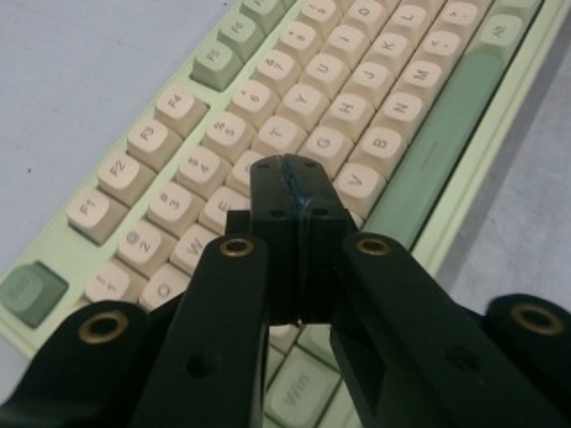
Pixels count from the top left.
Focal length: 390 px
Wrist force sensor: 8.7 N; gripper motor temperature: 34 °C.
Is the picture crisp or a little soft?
A little soft
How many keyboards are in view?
One
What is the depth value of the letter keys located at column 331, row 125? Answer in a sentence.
The distance between the lens and the letter keys located at column 331, row 125 is 160 mm.
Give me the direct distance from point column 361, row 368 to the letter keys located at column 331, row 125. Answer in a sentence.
The segment joining point column 361, row 368 and the letter keys located at column 331, row 125 has a length of 107 mm.
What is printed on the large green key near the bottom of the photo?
The word "Win"
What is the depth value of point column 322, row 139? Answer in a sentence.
Measured from the camera, point column 322, row 139 is 155 mm away.
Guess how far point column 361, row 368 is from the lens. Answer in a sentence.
In camera coordinates, point column 361, row 368 has a depth of 75 mm.
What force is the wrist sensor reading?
The wrist force sensor reads 8.7 N.
